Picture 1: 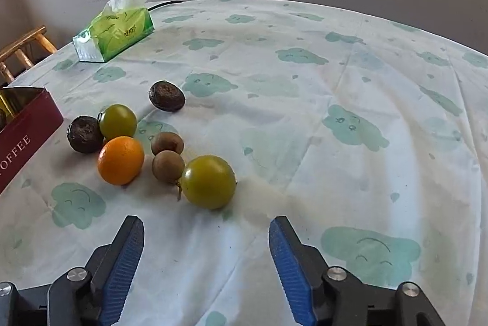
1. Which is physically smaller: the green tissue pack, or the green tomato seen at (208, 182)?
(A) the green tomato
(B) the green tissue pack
A
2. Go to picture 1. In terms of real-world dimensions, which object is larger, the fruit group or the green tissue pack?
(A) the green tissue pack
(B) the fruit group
A
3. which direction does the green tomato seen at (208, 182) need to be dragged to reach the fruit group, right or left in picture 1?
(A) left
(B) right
A
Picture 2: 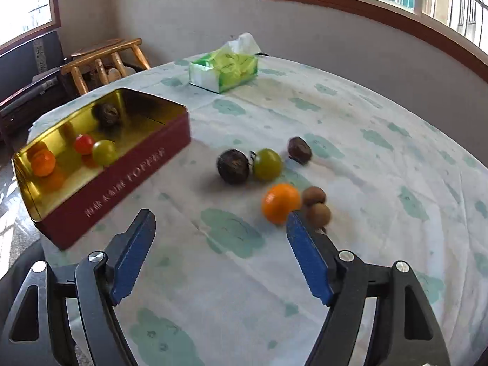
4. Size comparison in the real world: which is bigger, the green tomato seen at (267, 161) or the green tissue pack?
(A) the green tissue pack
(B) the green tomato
A
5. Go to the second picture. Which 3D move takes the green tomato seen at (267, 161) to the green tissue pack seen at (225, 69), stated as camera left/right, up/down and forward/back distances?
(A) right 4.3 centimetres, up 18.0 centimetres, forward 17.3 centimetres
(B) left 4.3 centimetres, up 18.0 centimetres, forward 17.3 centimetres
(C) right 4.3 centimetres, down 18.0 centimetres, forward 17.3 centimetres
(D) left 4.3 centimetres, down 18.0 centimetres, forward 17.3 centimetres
B
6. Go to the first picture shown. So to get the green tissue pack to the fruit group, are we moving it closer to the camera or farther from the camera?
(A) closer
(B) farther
A
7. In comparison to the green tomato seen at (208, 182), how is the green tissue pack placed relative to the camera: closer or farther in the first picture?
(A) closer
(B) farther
B
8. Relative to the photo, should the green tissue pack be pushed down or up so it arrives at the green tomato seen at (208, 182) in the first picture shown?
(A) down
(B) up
A
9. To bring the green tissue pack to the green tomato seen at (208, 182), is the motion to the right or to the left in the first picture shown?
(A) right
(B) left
A
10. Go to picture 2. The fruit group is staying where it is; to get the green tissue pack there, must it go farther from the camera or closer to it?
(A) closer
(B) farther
A
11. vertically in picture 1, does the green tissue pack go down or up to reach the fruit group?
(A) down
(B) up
A
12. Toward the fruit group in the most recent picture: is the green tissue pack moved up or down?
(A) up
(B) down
B
